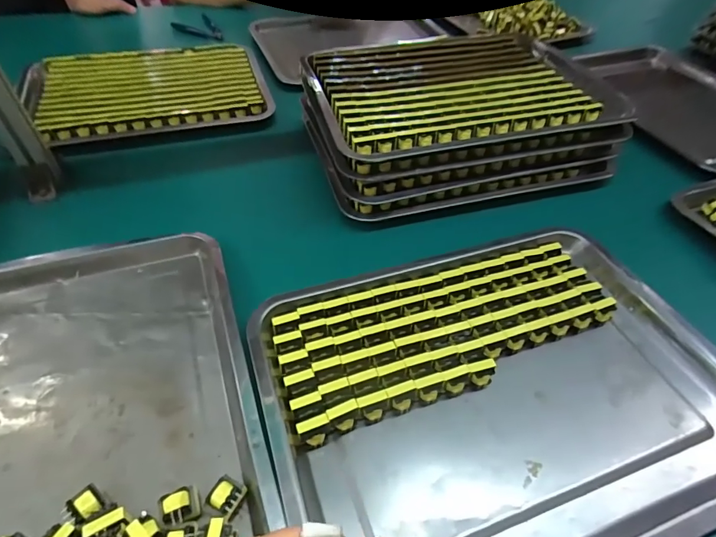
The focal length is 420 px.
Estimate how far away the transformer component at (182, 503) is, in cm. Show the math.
Opposite edges: (160, 509), (200, 501)
Real span ≈ 2.8 cm
Span in the image = √((200 − 160)² + (509 − 501)²) = 41 px
Depth = focal length × real span ÷ span in the image = 420 × 2.8 ÷ 41 = 28.7 cm
